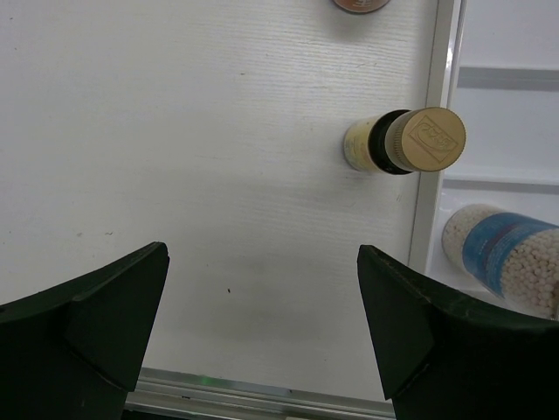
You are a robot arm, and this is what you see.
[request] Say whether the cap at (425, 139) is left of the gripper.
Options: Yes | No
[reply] No
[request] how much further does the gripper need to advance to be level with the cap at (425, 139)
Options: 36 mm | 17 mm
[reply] 36 mm
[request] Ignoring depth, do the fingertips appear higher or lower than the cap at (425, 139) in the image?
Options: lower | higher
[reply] lower
